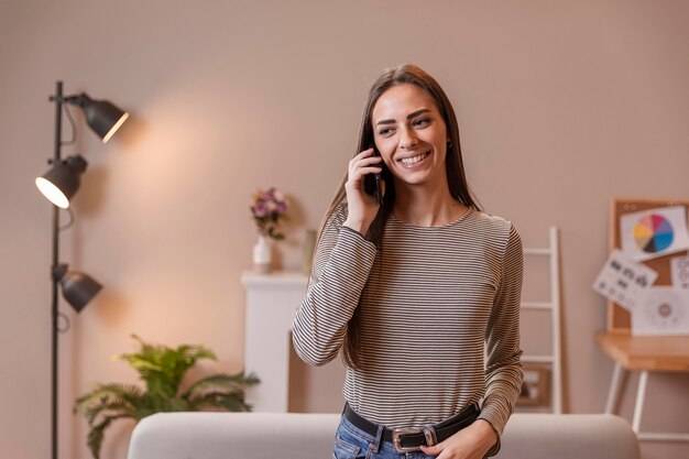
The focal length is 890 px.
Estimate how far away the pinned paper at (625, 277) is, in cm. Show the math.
Opposite edges: (607, 259), (651, 286)
True size ≈ 25.1 cm
Size in pixels = √((651 − 607)² + (286 − 259)²) = 52 px
Distance = focal length × true size ÷ size in pixels = 890 × 25.1 ÷ 52 = 429.6 cm
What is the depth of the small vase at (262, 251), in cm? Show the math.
Opposite edges: (262, 235), (262, 273)
True size ≈ 17.8 cm
Size in pixels = 273 − 235 = 38 px
Distance = focal length × true size ÷ size in pixels = 890 × 17.8 ÷ 38 = 416.9 cm
